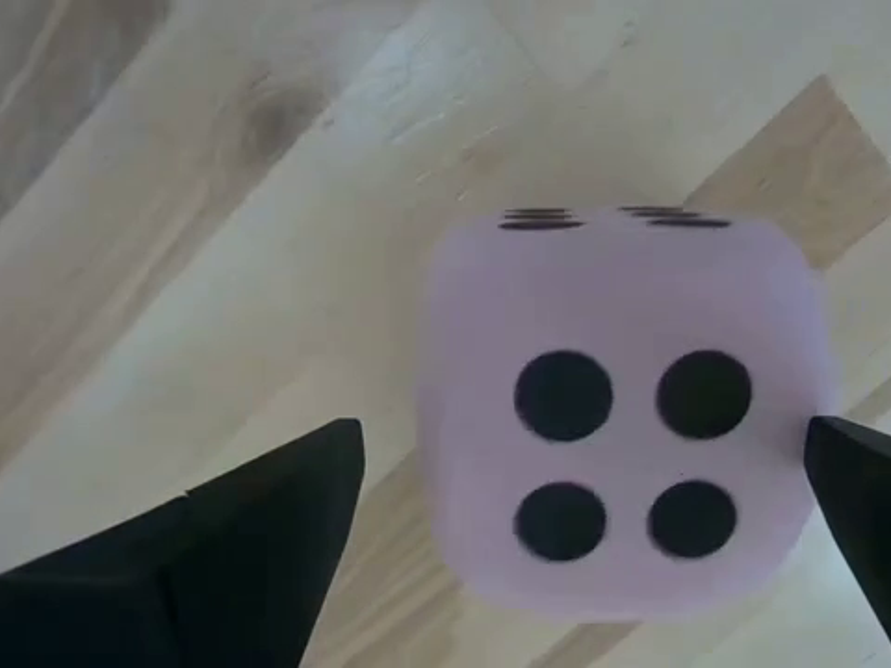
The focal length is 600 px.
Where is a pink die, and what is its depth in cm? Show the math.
Position in the image: (628, 381)
Edge pixels: (420, 413), (825, 413)
Span in the image = 825 − 420 = 405 px
Physical span ≈ 7.5 cm
Distance from the camera = focal length × physical span ÷ span in the image = 600 × 7.5 ÷ 405 = 11.1 cm
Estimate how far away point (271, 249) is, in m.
0.174
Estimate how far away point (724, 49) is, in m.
0.162
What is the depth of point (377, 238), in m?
0.174
